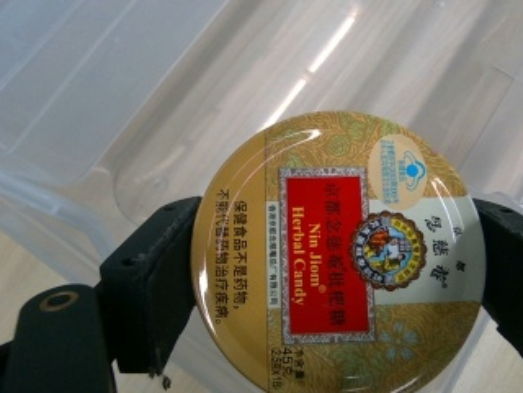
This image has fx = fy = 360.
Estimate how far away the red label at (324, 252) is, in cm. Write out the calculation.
Physical size ≈ 3.4 cm
Endpoints: (321, 177), (329, 333)
Size in pixels = √((329 − 321)² + (333 − 177)²) = 156 px
Depth = focal length × physical size ÷ size in pixels = 360 × 3.4 ÷ 156 = 7.8 cm
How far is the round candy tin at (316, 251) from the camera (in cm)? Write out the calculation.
Physical size ≈ 6.6 cm
Endpoints: (193, 251), (482, 251)
Size in pixels = 482 − 193 = 289 px
Depth = focal length × physical size ÷ size in pixels = 360 × 6.6 ÷ 289 = 8.2 cm
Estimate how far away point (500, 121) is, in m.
0.226
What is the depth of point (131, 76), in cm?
22.9
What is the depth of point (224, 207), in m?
0.081
